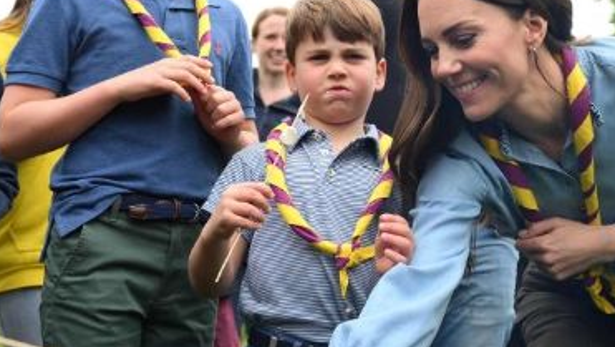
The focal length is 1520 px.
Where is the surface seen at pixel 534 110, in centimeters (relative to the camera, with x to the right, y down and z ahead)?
(56, -15, 374)

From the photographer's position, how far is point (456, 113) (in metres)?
3.85

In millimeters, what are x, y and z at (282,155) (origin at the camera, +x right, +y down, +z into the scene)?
(-68, -50, 4171)

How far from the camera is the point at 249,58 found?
439 centimetres

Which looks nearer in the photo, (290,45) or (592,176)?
(592,176)

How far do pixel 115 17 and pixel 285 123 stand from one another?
0.63m

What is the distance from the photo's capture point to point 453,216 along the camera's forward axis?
12.2 feet

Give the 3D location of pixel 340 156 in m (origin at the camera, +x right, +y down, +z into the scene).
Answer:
(0.09, -0.05, 4.25)

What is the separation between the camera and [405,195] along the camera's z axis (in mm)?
4015

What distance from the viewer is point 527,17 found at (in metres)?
3.69

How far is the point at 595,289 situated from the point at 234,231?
92 centimetres

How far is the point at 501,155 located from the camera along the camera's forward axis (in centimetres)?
379

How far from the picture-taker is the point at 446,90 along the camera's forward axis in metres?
3.83

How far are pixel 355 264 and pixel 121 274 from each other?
0.63 metres

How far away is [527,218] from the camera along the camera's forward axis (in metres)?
3.86

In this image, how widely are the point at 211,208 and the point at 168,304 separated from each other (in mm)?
302

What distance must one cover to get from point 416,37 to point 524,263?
211 centimetres

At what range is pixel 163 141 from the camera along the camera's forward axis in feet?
13.1

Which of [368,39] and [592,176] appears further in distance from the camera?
[368,39]

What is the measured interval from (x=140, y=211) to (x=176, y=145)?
233 mm
